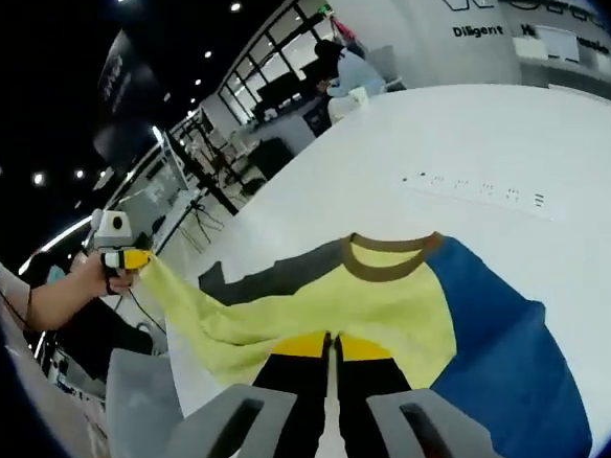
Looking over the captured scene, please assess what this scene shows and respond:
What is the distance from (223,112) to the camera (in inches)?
225.63

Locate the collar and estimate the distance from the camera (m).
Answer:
(388, 269), 0.248 m

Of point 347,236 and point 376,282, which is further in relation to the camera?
point 347,236

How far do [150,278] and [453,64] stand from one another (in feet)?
8.621

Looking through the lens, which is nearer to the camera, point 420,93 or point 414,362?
point 414,362

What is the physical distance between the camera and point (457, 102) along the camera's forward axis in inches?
17.12

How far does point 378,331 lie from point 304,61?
4.368 metres

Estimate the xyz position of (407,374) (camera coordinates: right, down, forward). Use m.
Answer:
(0.089, 0.133, 0.153)

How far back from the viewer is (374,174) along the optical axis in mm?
410

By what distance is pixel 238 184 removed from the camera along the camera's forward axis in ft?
13.128

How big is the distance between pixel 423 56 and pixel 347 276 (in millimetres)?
2455

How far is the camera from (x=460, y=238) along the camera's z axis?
0.217 metres

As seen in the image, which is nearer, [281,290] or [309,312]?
[309,312]

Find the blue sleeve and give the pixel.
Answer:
(508,357)

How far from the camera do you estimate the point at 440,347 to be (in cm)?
15.2

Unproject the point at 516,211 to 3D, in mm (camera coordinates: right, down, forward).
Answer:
(261, -24, 182)

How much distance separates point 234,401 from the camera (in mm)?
50

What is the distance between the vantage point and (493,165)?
24.6 cm

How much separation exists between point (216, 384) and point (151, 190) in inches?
245.15
